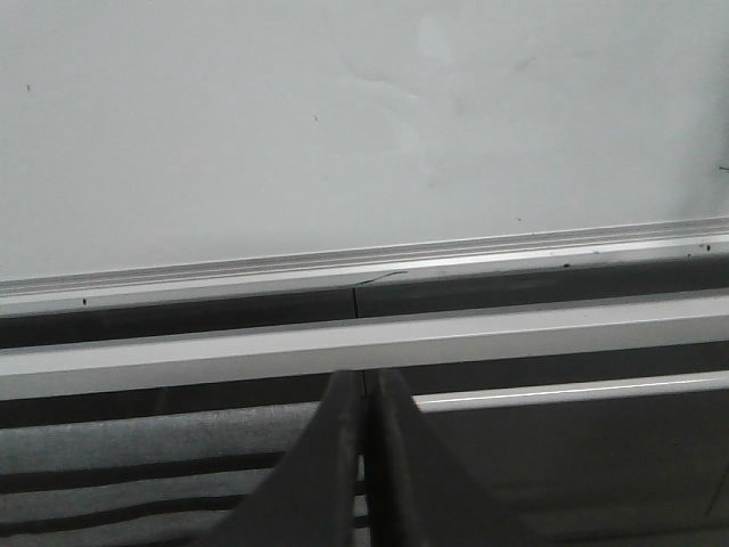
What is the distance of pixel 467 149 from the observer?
22.8 centimetres

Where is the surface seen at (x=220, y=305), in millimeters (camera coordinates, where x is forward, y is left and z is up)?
(273, 70, -27)

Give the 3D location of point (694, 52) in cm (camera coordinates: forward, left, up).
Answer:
(20.9, -12.1, 7.3)

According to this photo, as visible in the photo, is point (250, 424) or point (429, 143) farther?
point (250, 424)

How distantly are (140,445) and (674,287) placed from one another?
0.303 meters

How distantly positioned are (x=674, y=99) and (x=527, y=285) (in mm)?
102

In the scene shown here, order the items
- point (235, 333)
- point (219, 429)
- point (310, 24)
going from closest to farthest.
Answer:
point (310, 24), point (235, 333), point (219, 429)

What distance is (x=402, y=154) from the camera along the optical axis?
228mm

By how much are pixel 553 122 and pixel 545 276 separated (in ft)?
0.262

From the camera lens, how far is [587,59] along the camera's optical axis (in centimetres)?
20.9

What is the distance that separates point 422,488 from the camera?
73 millimetres

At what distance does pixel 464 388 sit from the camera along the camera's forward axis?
0.324 meters

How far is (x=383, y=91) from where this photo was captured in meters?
0.213

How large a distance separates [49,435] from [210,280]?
152mm

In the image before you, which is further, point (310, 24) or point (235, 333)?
point (235, 333)

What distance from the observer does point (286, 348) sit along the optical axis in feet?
0.936

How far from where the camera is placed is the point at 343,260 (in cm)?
25.8

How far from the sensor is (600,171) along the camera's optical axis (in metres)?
0.236

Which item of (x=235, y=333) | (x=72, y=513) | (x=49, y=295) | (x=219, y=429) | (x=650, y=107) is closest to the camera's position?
(x=650, y=107)

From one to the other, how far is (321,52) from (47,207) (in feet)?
0.433

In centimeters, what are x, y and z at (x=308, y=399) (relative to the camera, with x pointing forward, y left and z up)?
(32.1, 3.3, -8.5)

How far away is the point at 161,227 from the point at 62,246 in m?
0.045

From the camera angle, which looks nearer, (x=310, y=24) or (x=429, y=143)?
(x=310, y=24)
